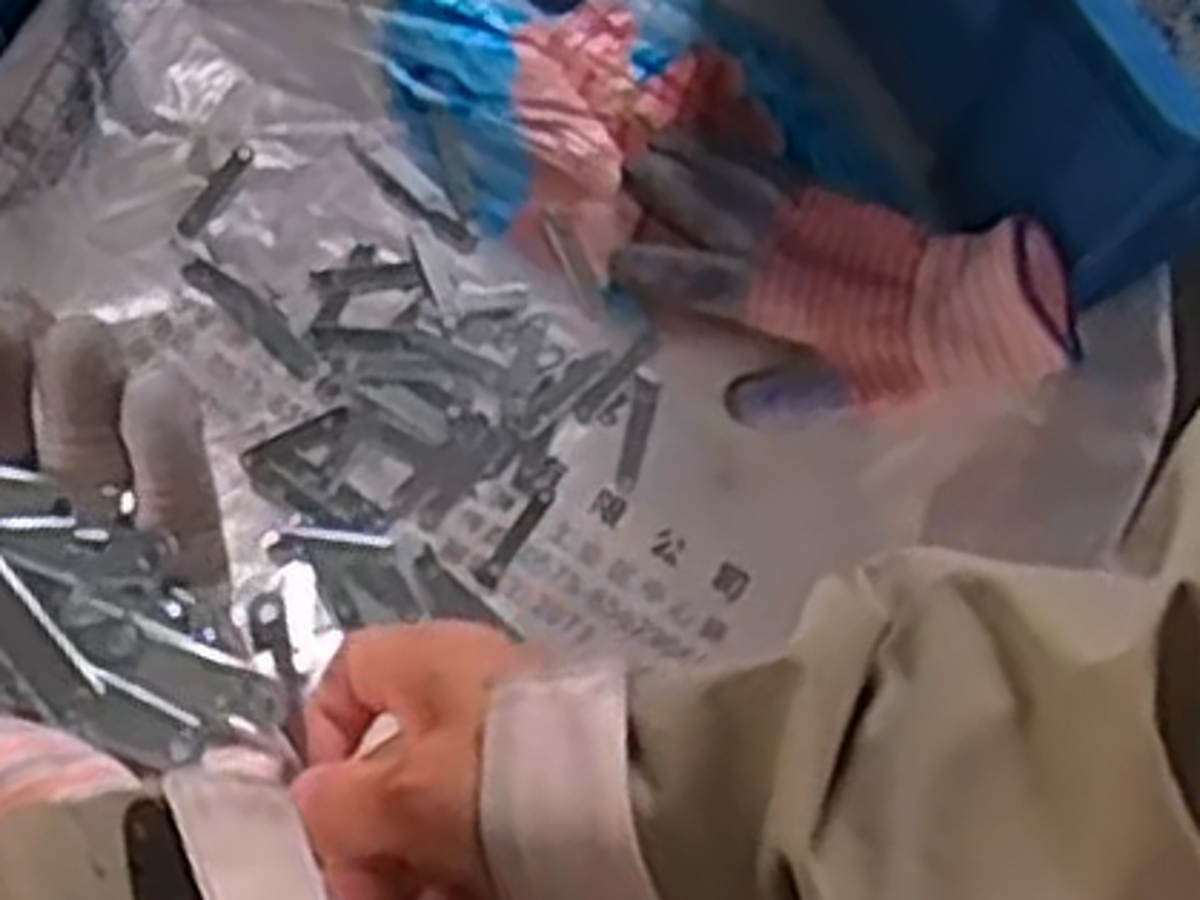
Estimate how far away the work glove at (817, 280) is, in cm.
78.1
